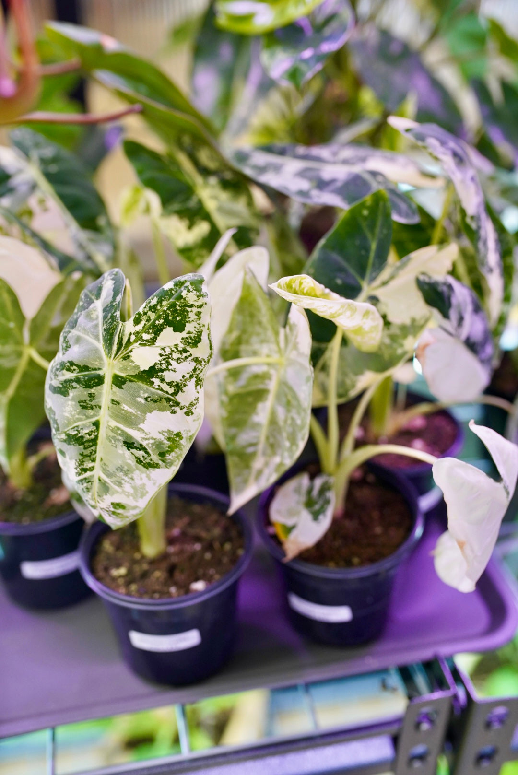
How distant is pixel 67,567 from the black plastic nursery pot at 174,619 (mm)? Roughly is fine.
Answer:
116 mm
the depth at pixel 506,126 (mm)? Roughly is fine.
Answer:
763 mm
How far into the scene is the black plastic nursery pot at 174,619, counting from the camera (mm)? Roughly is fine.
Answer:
534 mm
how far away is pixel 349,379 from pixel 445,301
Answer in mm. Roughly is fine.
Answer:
71 mm
